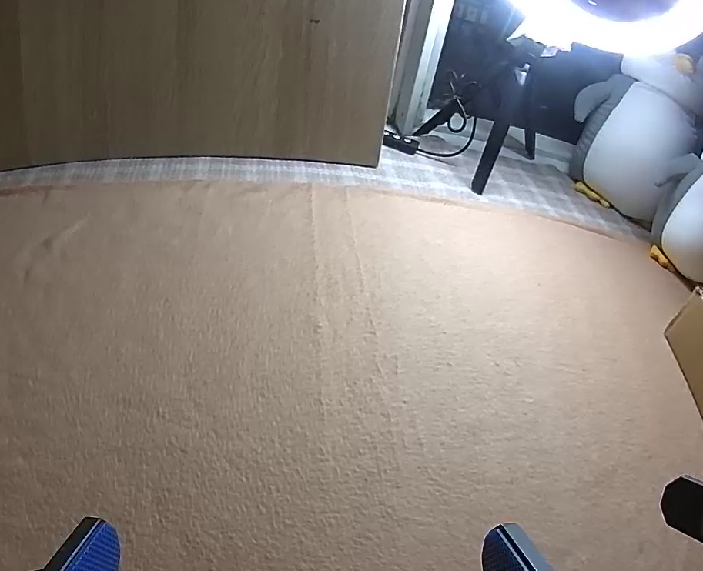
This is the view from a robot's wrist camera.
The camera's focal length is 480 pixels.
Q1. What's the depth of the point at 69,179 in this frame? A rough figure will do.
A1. 0.42 metres from the camera.

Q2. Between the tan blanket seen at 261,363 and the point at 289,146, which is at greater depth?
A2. Probably the point at 289,146.

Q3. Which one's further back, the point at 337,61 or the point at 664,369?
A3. The point at 337,61, it's more distant.

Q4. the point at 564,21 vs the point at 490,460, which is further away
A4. The point at 564,21 is deeper.

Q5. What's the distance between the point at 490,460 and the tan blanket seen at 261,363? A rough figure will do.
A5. Roughly 0.16 metres in a straight line.

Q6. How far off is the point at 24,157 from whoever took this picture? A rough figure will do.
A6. It's about 0.43 metres away.

